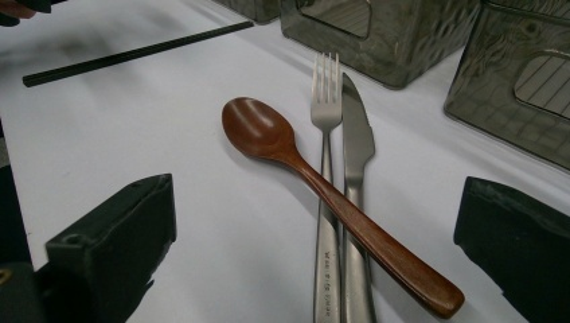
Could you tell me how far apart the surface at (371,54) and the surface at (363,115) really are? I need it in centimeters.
5.3
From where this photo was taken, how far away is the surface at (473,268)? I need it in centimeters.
13.8
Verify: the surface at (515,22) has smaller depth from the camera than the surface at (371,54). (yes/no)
yes
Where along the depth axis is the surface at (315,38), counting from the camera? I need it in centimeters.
26.9
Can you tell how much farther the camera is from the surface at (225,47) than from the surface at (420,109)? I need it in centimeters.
9.2
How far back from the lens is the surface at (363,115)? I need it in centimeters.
21.2
